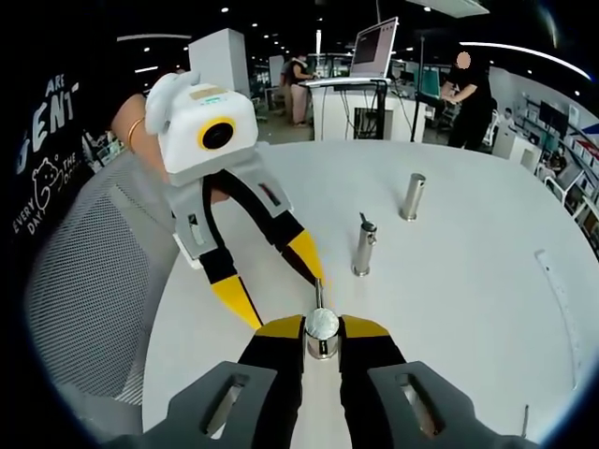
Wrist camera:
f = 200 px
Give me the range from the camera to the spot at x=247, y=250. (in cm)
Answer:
I'd estimate 22.9 cm.
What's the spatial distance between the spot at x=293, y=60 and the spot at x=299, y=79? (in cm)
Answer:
39.7 cm
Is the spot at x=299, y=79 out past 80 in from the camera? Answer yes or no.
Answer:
yes
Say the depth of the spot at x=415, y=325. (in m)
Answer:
Approximately 0.149 m.
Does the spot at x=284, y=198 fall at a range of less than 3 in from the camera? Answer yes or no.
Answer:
no
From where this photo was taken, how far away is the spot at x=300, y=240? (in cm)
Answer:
I'd estimate 15.4 cm.
